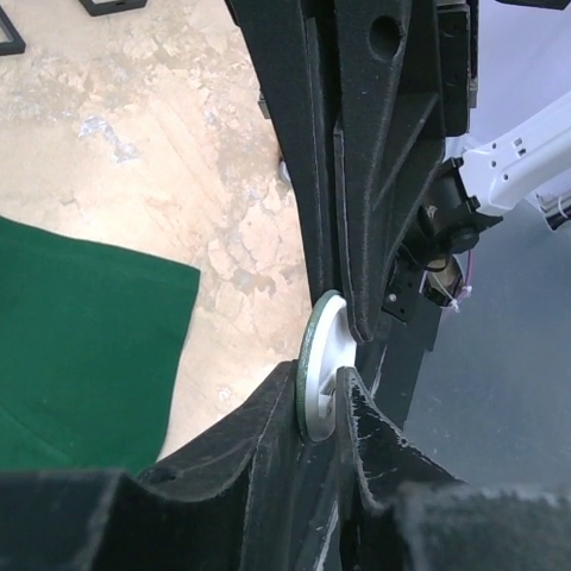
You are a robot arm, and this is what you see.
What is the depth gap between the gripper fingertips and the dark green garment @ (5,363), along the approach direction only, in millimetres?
Around 130 millimeters.
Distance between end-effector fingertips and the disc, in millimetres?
Around 16 millimeters.
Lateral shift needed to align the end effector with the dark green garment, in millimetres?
Left by 244 millimeters.
